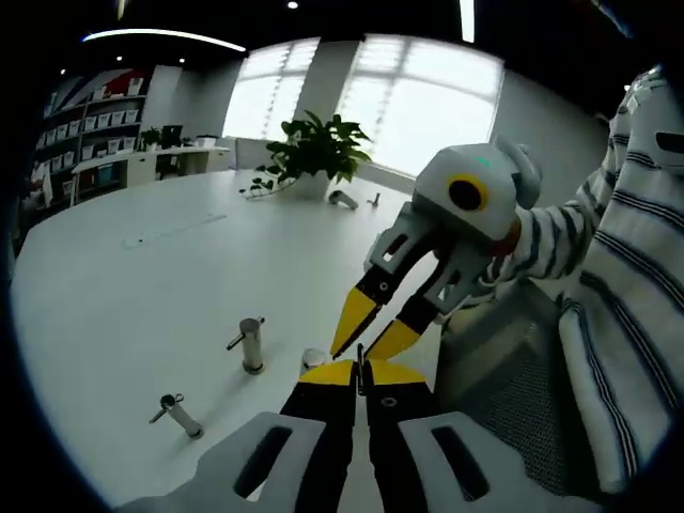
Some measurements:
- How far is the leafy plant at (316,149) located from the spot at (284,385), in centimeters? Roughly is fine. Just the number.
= 78
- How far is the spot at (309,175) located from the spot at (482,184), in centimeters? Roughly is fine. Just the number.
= 78
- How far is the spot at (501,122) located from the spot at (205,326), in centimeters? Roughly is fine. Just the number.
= 263
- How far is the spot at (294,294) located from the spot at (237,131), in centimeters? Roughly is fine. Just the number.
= 388
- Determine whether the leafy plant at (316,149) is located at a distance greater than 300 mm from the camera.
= yep
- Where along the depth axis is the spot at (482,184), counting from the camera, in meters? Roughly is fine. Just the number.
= 0.11
